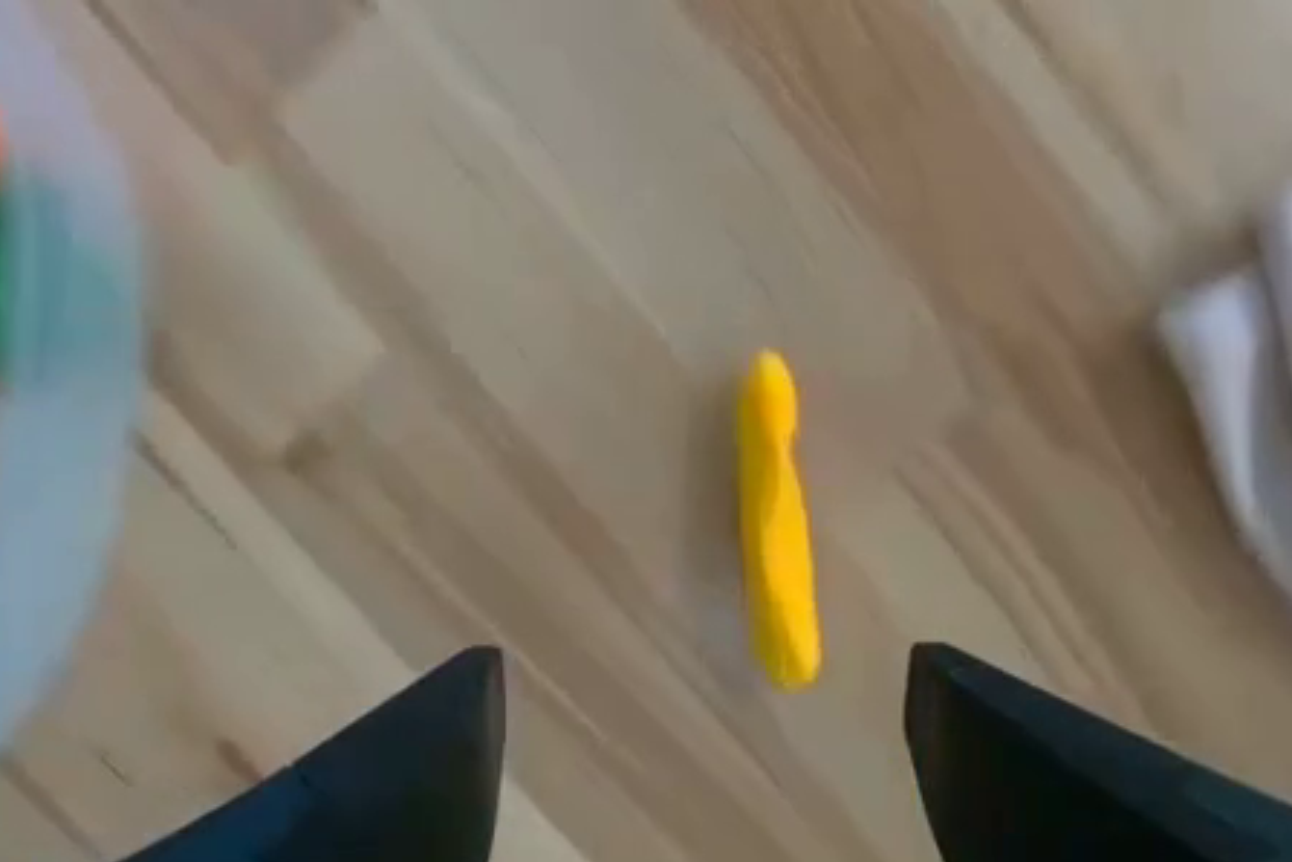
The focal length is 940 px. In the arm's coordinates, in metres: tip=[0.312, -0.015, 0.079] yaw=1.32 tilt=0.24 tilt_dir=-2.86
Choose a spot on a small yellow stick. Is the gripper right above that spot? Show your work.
Small yellow stick: pixel (776, 527)
Where the gripper would land: (728, 551)
Error right in the picture: about 0.010 m
Error up in the picture: about 0.007 m
Picture right, in the arm's axes = (cos(yaw), sin(yaw)) = (cos(1.32), sin(1.32)) = (0.248, 0.969)
Picture up, in the arm's axes = (-sin(yaw), cos(yaw)) = (-0.969, 0.248)
Move = error right * picture right + error up * picture up = 0.010 * (0.248, 0.969) + 0.007 * (-0.969, 0.248) = (-0.004, 0.011) m
Goal = tip + move = (0.312, -0.015) + (-0.004, 0.011) = (0.308, -0.004) m
Distance to move = sqrt((-0.004)^2 + 0.011^2) = 0.012 m
Lined up (within 0.02 m)? 0.012 < 0.02, so yes
